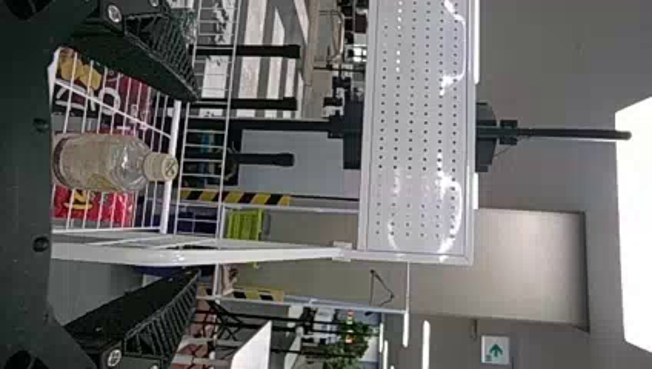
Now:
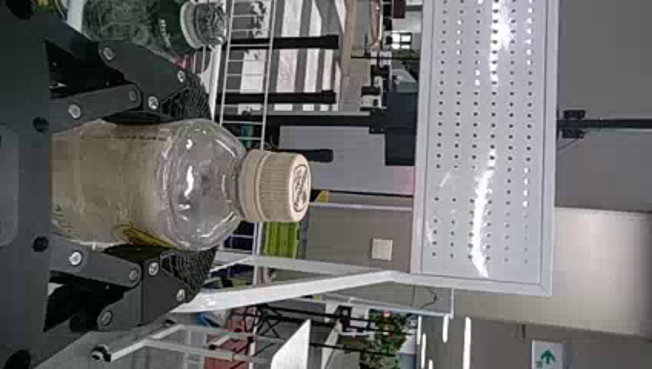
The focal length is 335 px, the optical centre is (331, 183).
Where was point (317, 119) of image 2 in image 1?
[278, 124]
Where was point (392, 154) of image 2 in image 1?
[350, 158]
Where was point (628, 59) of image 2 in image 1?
[556, 78]
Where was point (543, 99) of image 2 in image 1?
[465, 102]
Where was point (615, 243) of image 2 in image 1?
[548, 240]
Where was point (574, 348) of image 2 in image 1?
[519, 340]
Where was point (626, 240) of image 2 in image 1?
[557, 237]
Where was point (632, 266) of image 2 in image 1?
[562, 260]
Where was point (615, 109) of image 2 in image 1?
[548, 122]
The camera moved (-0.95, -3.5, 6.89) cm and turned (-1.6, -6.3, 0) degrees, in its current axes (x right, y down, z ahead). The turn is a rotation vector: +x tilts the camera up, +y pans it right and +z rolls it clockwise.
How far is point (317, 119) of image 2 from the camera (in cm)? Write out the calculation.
In image 1: (278, 124)
Lens distortion: small
With the camera's turn undone = (278, 124) rotated by (1.6, 6.3, 0) degrees = (315, 115)
Shift in y = 115 - 119 = -4 px, too small to triangulate
Estimated depth ≈ 148.3 cm
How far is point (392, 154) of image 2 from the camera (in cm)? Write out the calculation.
In image 1: (350, 158)
Lens distortion: small
With the camera's turn undone = (350, 158) rotated by (1.6, 6.3, 0) degrees = (387, 148)
Shift in y = 148 - 154 = -6 px, too small to triangulate
Estimated depth ≈ 151.6 cm
